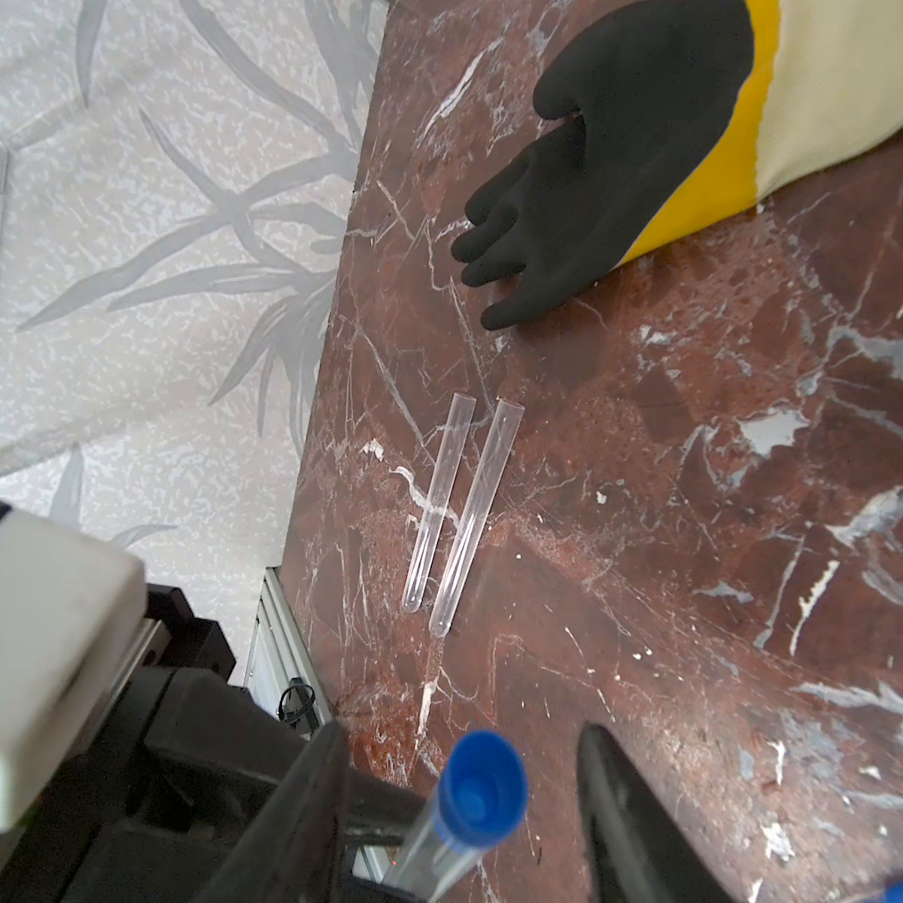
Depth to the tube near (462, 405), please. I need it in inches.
It's about 13.4 in away.
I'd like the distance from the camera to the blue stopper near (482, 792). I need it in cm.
About 9.1 cm from the camera.
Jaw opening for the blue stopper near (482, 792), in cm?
Close to 1.6 cm.
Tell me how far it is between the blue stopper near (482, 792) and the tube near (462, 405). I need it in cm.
Around 26.5 cm, point to point.
